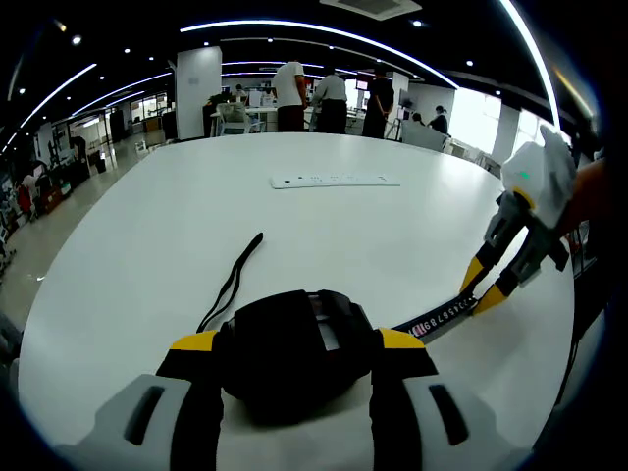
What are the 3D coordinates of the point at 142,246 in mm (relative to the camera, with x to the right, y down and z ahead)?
(-216, 10, 214)

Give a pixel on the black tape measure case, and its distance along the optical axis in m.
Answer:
[294, 348], 0.075 m

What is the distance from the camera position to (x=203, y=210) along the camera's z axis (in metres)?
0.289

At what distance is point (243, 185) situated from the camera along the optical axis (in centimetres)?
36.2

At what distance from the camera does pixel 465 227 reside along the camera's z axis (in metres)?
0.325

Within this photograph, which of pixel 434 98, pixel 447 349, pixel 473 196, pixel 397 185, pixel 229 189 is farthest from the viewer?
pixel 434 98

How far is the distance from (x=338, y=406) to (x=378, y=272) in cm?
14.8

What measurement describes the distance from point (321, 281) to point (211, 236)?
14.6 cm

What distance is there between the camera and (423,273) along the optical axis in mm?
220

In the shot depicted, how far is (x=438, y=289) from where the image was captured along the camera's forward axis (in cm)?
19.9

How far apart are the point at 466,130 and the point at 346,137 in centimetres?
571.1

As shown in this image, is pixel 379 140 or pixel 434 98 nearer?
pixel 379 140

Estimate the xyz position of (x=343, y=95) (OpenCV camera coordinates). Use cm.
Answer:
(52.5, -191.8, 225.1)

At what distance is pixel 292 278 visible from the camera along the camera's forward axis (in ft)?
0.669

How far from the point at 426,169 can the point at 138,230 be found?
82.3cm

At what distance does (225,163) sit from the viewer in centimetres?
46.7

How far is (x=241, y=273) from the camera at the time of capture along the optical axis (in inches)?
7.95

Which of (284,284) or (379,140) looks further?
(379,140)
